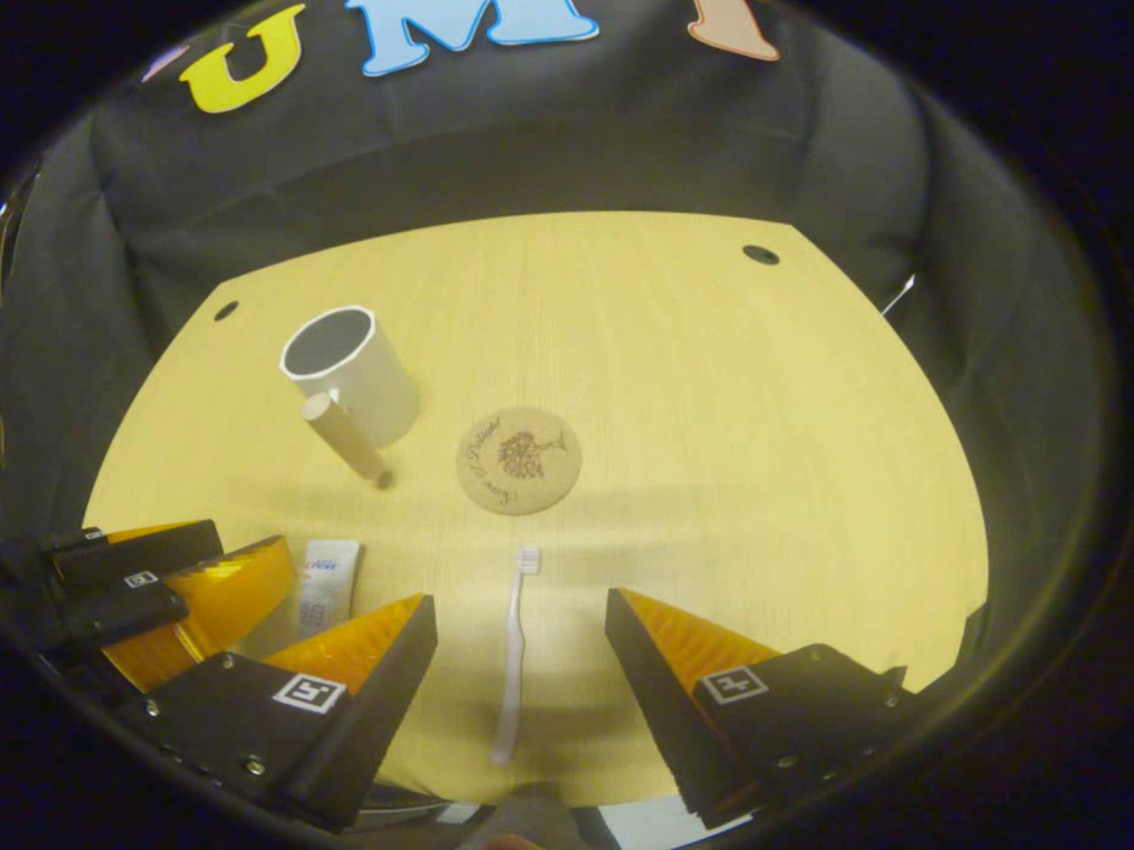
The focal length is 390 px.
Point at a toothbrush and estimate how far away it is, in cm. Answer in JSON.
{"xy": [525, 551], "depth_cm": 21.1}
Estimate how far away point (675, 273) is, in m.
0.365
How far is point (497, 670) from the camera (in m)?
0.171
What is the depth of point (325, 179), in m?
0.474
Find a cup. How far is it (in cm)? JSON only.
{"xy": [364, 388], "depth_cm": 22.0}
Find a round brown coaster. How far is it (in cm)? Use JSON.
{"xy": [520, 449], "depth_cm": 24.9}
